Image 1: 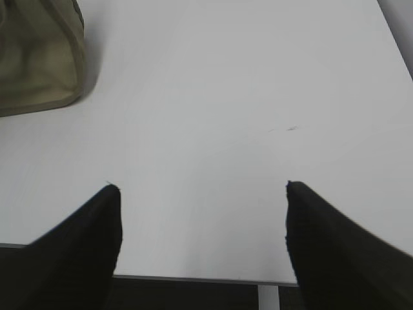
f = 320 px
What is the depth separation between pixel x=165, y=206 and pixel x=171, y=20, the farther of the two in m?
0.196 metres
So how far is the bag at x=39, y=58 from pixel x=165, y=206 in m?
0.262 metres
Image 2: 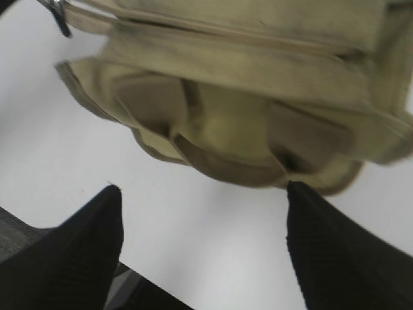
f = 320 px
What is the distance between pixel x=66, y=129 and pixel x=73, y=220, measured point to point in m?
0.408 metres
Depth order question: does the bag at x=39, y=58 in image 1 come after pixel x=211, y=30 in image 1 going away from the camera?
No
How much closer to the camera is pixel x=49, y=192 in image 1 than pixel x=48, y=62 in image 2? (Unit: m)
0.096 metres
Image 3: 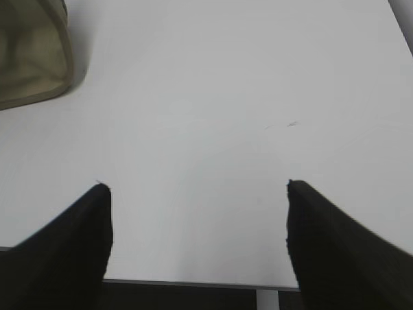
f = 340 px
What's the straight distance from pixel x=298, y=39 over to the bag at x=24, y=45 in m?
0.387 metres
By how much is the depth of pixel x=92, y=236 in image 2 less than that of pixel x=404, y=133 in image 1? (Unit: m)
0.339 metres
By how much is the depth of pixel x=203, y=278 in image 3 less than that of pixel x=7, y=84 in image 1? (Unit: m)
0.095 metres
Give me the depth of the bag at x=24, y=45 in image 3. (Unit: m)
0.416 metres
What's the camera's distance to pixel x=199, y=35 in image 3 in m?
0.523 metres
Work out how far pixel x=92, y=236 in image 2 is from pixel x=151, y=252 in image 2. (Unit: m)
0.350 metres
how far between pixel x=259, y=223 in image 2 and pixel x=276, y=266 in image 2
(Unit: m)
0.054 metres
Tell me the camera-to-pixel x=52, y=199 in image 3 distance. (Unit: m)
0.381 metres
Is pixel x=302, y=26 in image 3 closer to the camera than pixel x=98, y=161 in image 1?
No
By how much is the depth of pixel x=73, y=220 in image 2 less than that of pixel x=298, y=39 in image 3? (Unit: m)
0.427 metres
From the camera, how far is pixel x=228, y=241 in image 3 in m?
0.357 metres
